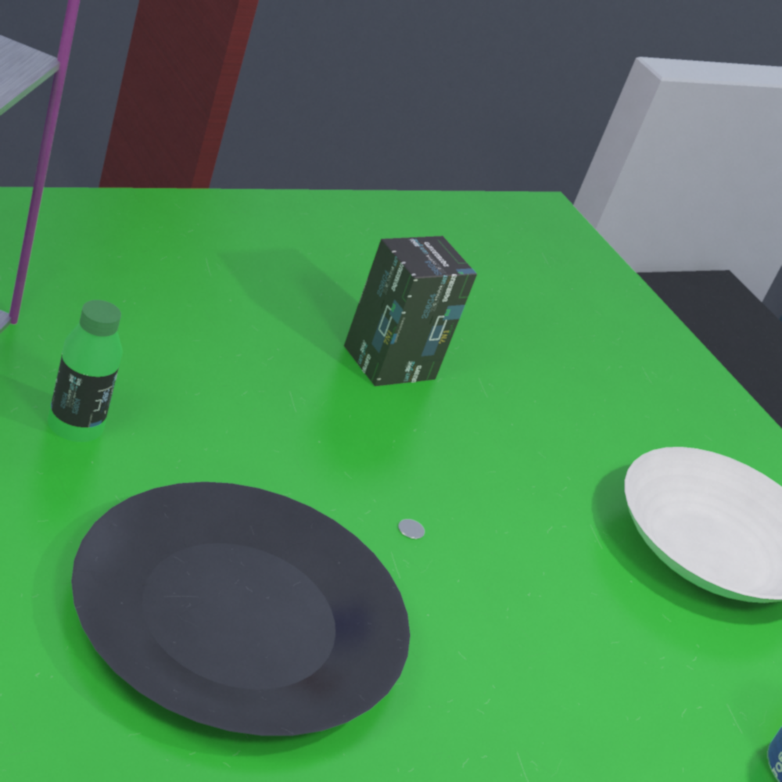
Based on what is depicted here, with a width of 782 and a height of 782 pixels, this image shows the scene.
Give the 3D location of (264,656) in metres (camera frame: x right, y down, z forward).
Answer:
(-0.090, 0.190, 1.094)

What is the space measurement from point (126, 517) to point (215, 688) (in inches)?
6.45

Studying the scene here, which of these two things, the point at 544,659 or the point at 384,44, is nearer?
the point at 544,659

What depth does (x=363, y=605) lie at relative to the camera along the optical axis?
1.155 meters

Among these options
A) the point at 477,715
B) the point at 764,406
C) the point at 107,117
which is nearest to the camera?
the point at 477,715

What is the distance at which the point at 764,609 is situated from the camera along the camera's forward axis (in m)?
1.317

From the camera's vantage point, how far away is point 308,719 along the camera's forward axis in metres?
1.043

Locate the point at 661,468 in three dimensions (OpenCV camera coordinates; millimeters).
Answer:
(246, 71, 1393)

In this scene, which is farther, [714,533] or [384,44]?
[384,44]

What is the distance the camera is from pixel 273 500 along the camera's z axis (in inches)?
47.61

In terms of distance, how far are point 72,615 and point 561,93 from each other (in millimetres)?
3062

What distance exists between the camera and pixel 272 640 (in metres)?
1.108

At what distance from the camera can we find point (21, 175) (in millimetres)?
2841

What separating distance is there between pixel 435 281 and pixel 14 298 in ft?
1.196

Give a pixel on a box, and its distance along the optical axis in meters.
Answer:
(409, 310), 1.360 meters

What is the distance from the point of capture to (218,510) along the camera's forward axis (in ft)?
3.901

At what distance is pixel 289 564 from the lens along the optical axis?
117.7 centimetres

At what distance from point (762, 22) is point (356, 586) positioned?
4119 millimetres

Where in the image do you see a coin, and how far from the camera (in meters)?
(411, 529), 1.258 meters
